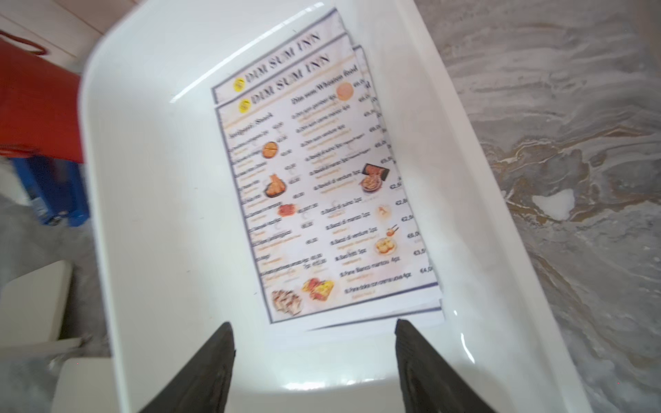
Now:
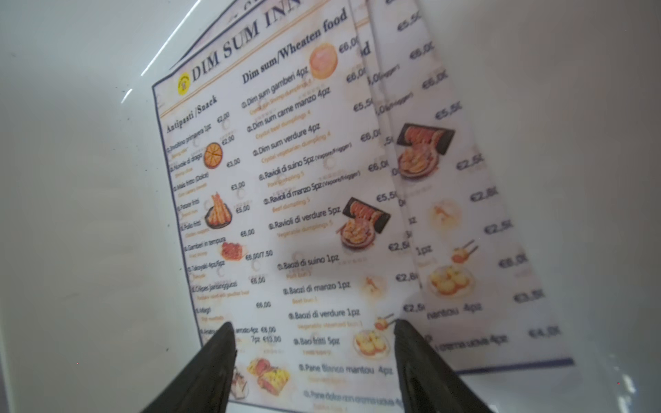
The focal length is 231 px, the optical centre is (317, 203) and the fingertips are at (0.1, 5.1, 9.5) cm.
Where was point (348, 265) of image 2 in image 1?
[367, 202]
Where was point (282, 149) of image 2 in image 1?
[320, 141]
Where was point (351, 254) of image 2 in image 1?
[369, 195]
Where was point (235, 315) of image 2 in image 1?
[290, 254]
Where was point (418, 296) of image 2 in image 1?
[409, 211]
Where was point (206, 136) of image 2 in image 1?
[263, 138]
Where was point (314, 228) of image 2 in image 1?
[345, 184]
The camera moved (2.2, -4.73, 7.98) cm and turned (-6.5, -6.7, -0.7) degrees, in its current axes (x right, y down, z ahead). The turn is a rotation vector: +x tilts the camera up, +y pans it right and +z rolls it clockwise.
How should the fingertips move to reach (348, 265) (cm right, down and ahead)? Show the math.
Same point in image 1: (367, 202)
Lens distortion: small
Corrected for the turn = (367, 202) rotated by (6.5, 6.7, 0.7) degrees = (397, 176)
Parallax in y = 176 − 265 = -89 px
Pixels from centre = 176 − 203 = -27 px
Depth = (focal length × move down − pixels from centre × move ahead) ÷ parallax = (231 × (-4.73) − (-27) × 7.98) ÷ (-89) = (-1092.63 − (-215.46)) ÷ (-89) = -877.17 ÷ (-89) = 9.9 cm
Right of the camera = (x − centre x) × depth ÷ focal length = (348 − 317) × 9.9 ÷ 231 = 1.3 cm
Down from the camera = (y − centre y) × depth ÷ focal length = (265 − 203) × 9.9 ÷ 231 = 2.7 cm
Offset = (right, down, depth) − fingertips = (1.3, 2.7, 9.9) − (0.1, 5.1, 9.5) = (1.2, -2.4, 0.4) cm
Would closing now pinch that exact spot? no
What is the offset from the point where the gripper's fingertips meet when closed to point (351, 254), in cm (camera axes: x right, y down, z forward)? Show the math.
Same point in image 1: (369, 195)
Lens distortion: small
Corrected for the turn = (369, 195) rotated by (6.5, 6.7, 0.7) degrees = (399, 169)
Parallax in y = 169 − 254 = -85 px
Pixels from centre = 169 − 203 = -34 px
Depth = (focal length × move down − pixels from centre × move ahead) ÷ parallax = (231 × (-4.73) − (-34) × 7.98) ÷ (-85) = (-1092.63 − (-271.32)) ÷ (-85) = -821.31 ÷ (-85) = 9.7 cm
Right of the camera = (x − centre x) × depth ÷ focal length = (351 − 317) × 9.7 ÷ 231 = 1.4 cm
Down from the camera = (y − centre y) × depth ÷ focal length = (254 − 203) × 9.7 ÷ 231 = 2.1 cm
Offset = (right, down, depth) − fingertips = (1.4, 2.1, 9.7) − (0.1, 5.1, 9.5) = (1.3, -3.0, 0.2) cm
Would closing now pinch that exact spot? no
